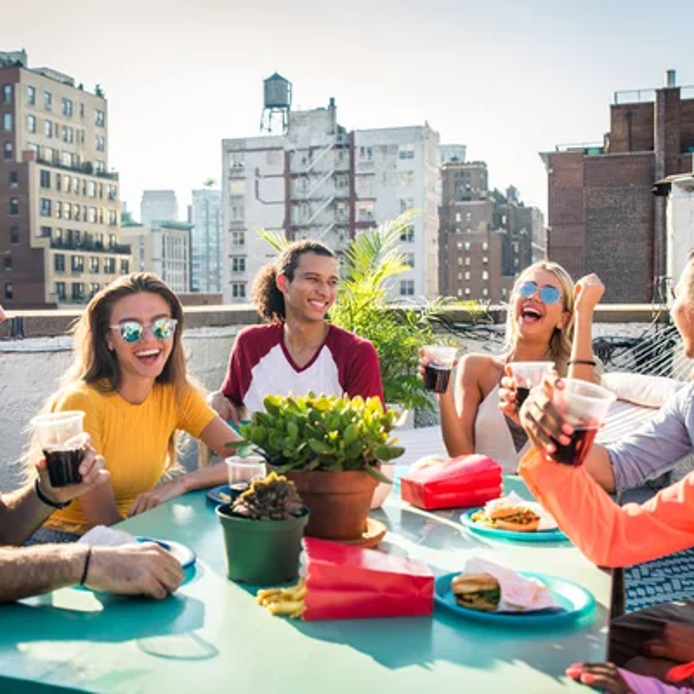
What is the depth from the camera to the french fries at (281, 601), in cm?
175.0
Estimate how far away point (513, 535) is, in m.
2.309
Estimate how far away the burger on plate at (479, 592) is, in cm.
175.1
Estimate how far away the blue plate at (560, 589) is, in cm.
175.8
